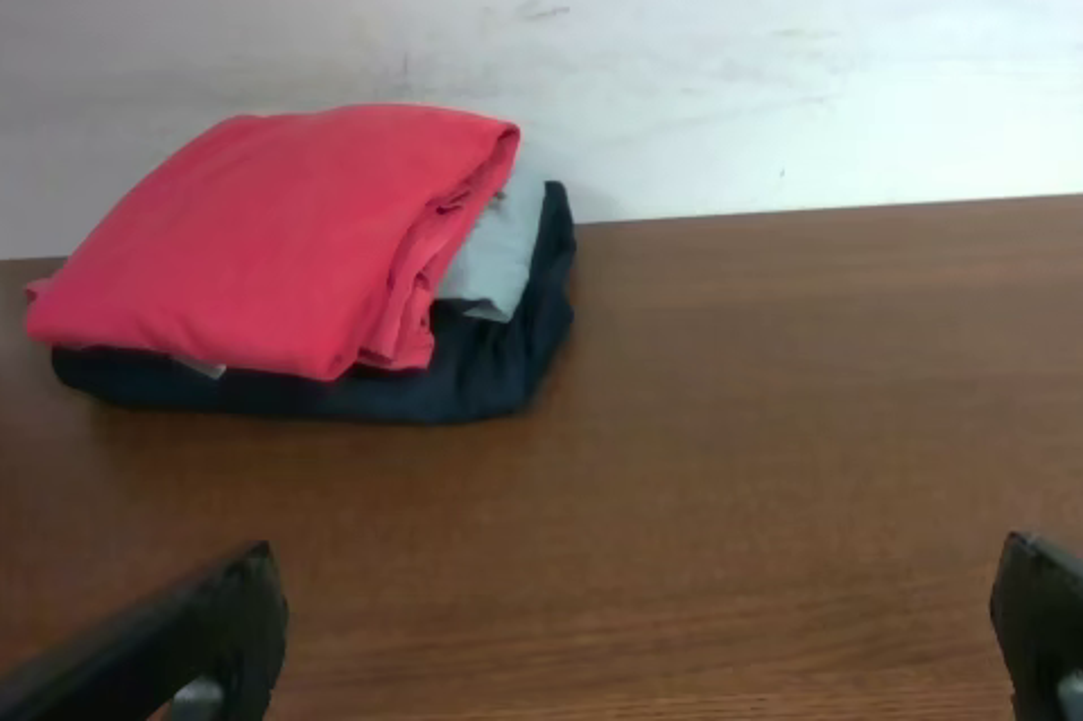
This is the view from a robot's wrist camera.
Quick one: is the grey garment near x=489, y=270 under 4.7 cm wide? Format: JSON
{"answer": true}
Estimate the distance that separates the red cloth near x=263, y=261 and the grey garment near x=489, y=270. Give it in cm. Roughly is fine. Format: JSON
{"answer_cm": 12}
